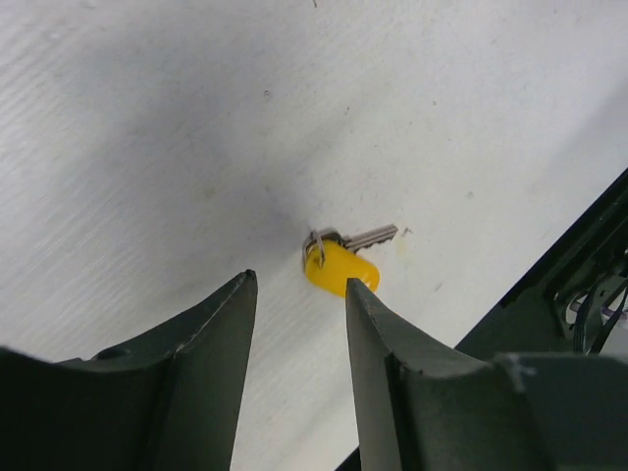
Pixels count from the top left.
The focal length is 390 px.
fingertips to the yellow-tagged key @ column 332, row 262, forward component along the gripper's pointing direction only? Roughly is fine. about 3 centimeters
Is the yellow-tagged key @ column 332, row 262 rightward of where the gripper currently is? yes
